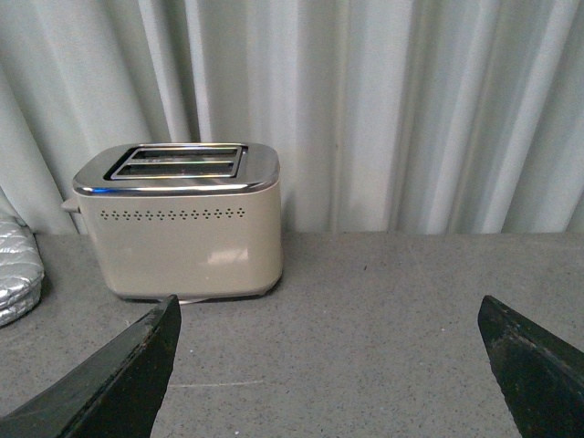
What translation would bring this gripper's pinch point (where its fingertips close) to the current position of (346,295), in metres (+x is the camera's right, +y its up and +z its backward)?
(0.070, -0.082, -0.427)

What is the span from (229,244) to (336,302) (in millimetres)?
175

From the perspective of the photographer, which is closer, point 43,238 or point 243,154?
point 243,154

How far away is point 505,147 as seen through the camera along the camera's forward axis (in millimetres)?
606

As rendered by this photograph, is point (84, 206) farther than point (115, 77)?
No

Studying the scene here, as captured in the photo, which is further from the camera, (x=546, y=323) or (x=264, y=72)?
(x=264, y=72)

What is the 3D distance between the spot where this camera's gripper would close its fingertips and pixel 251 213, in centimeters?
34.4

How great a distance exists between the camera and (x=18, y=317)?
18.92 inches

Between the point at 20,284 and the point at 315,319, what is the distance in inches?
15.50

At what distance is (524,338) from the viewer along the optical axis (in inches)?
3.19

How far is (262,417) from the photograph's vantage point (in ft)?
1.197

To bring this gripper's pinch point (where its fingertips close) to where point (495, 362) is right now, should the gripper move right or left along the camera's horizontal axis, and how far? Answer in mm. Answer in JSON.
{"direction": "right", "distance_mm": 44}

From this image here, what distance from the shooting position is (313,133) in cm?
60.8

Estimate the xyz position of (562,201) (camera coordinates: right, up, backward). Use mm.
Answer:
(483, 40, -643)

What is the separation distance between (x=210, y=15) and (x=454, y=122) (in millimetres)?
410

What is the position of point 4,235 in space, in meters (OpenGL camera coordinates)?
(-0.460, -0.020, -0.574)

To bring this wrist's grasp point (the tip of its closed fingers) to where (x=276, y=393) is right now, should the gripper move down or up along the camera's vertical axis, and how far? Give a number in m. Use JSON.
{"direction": "down", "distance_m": 0.160}

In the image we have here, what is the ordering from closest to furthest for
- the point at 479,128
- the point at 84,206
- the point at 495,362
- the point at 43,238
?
the point at 495,362
the point at 84,206
the point at 479,128
the point at 43,238

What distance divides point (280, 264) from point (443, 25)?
43.0 centimetres

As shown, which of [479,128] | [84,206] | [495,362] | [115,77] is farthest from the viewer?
[479,128]

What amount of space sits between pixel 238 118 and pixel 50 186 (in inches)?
13.85

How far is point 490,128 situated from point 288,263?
1.345ft

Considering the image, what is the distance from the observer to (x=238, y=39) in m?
0.560

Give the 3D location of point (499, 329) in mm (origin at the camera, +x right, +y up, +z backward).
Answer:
(52, -27, -90)

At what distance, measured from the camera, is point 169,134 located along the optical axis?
0.610 m

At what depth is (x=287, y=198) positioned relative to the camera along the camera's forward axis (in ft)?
2.188

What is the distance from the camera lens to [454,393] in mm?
387
